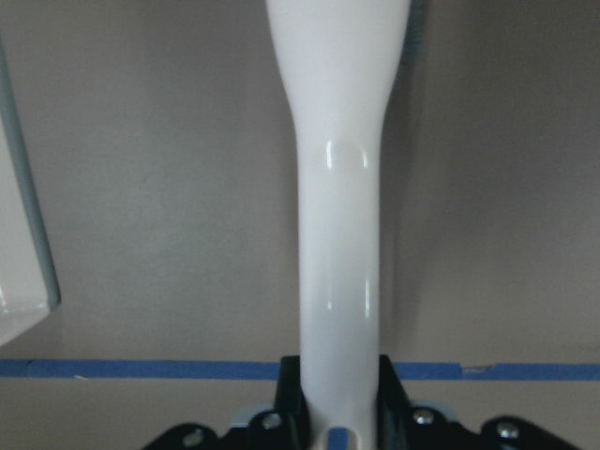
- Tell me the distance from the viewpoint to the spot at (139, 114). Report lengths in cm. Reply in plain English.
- It's roughly 15.9 cm from the lens.
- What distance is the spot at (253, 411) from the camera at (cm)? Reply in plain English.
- It's roughly 20.6 cm from the lens.
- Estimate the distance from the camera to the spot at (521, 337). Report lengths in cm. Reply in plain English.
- 19.8 cm.
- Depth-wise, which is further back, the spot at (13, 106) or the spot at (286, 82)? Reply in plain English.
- The spot at (13, 106) is further.
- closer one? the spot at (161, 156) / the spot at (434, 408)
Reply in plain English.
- Going with the spot at (434, 408).
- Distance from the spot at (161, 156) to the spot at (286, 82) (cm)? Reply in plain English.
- Roughly 6.2 cm in a straight line.
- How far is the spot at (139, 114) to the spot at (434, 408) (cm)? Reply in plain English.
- Somewhere around 13.7 cm.
